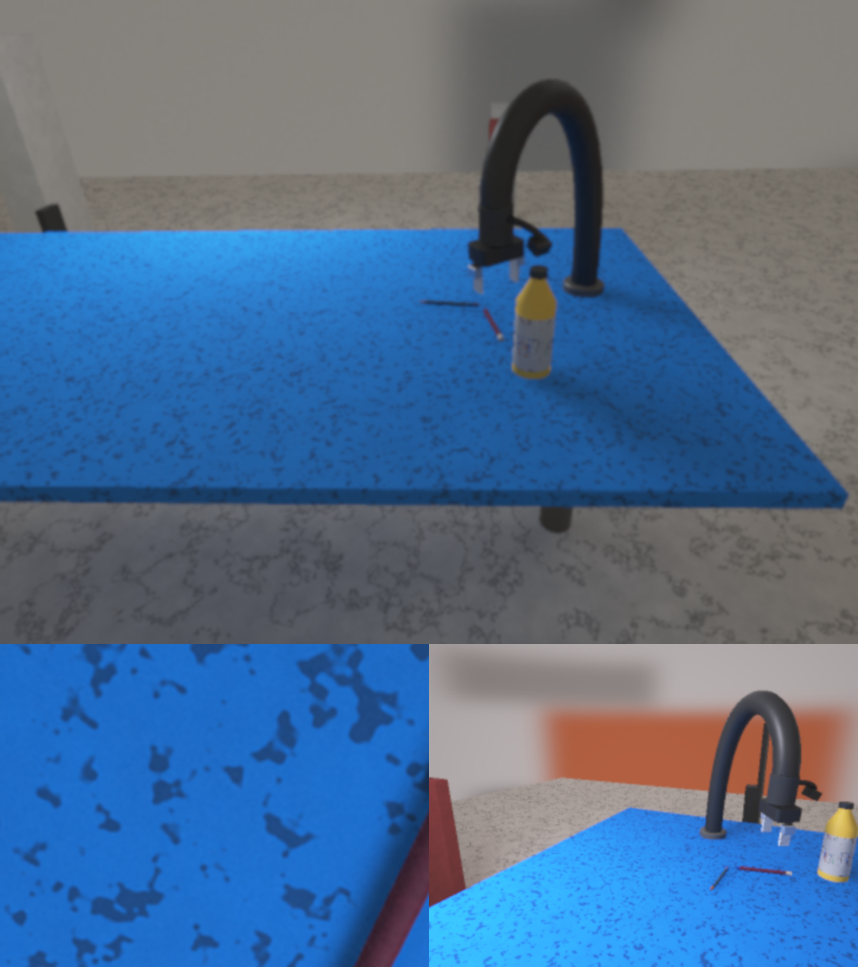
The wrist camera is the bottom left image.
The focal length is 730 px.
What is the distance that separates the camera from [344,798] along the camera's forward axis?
0.202m

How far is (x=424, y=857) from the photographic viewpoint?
192mm

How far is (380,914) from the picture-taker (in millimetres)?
207

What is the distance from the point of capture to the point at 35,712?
0.693ft

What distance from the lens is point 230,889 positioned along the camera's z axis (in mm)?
221

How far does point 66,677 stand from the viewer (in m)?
0.205
